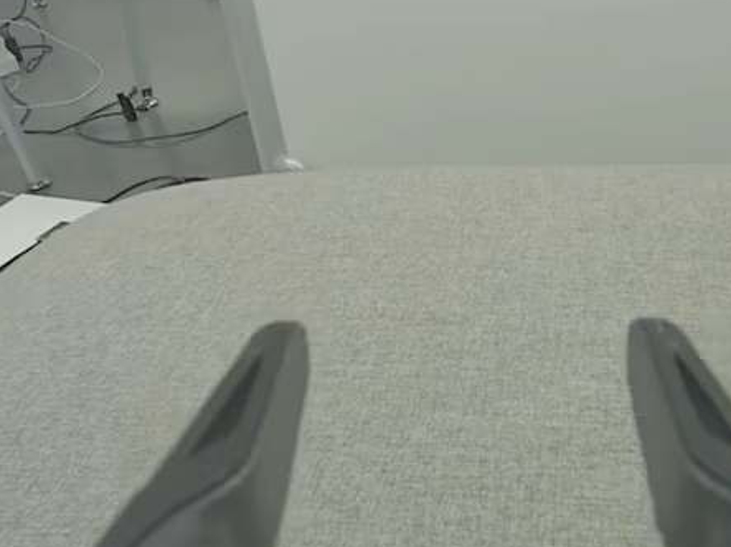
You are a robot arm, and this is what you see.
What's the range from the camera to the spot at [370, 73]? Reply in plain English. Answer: The distance from the camera to the spot at [370, 73] is 67.6 cm.
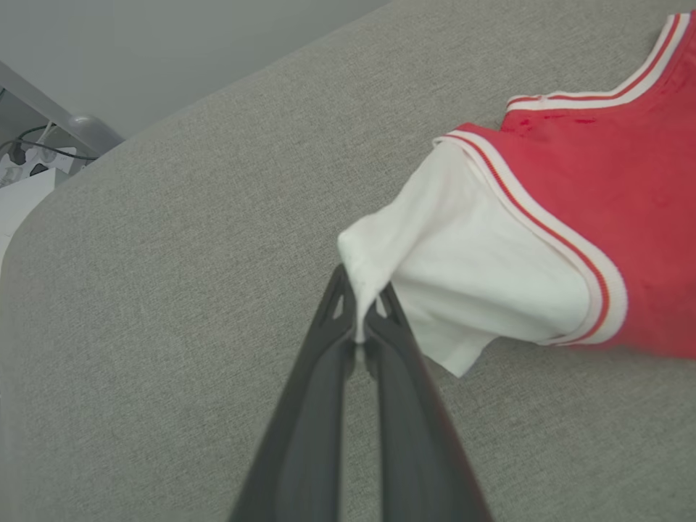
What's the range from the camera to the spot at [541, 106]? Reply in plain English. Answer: The distance from the camera to the spot at [541, 106] is 22.2 cm.
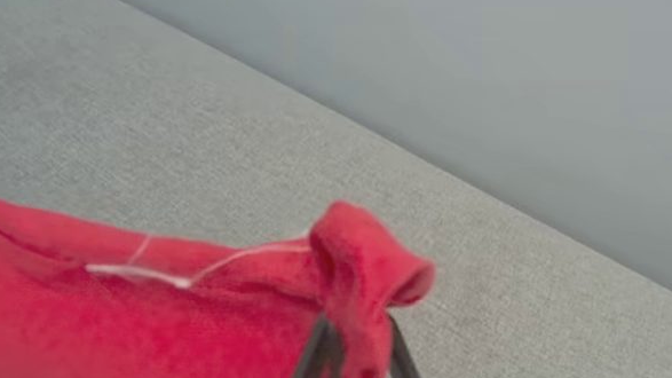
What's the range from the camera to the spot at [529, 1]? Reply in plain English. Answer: The distance from the camera to the spot at [529, 1] is 46.8 cm.
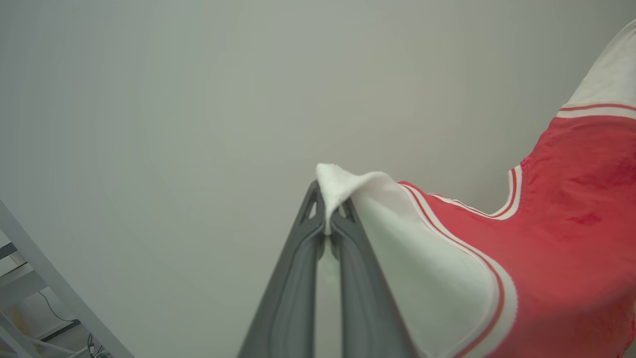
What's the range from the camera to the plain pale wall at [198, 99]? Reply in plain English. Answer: The distance from the camera to the plain pale wall at [198, 99] is 33.1 cm.
